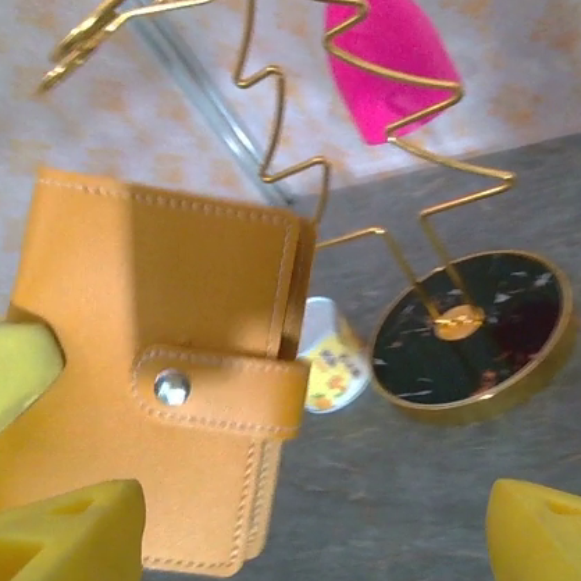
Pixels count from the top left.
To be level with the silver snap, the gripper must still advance 0.053 m.
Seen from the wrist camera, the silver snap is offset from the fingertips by 0.039 m left.
